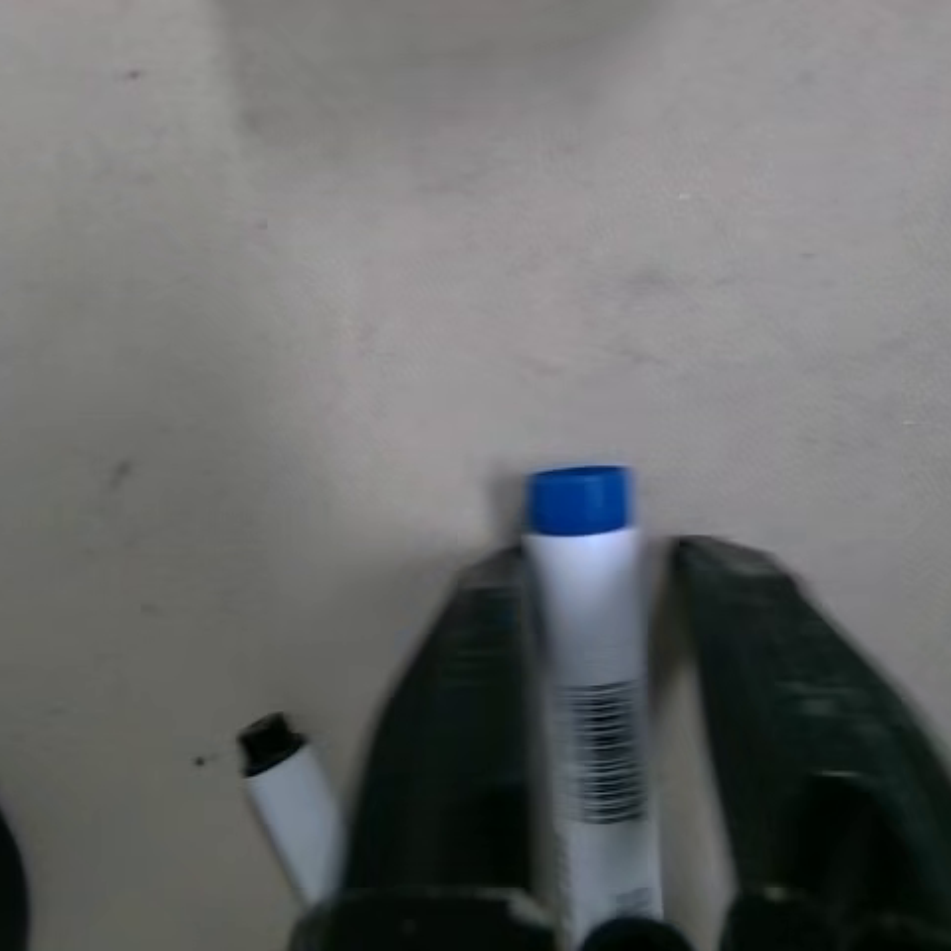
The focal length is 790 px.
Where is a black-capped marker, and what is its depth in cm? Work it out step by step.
Pixel: (288, 795)
Endpoints: (260, 822), (332, 794)
Size in the image = √((332 − 260)² + (822 − 794)²) = 77 px
Physical size ≈ 1.0 cm
Distance = focal length × physical size ÷ size in the image = 790 × 1.0 ÷ 77 = 10.3 cm
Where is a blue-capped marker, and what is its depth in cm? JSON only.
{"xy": [581, 656], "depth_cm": 9.6}
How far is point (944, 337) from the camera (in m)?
0.10
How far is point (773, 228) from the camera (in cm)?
10.2
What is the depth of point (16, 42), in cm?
9.7
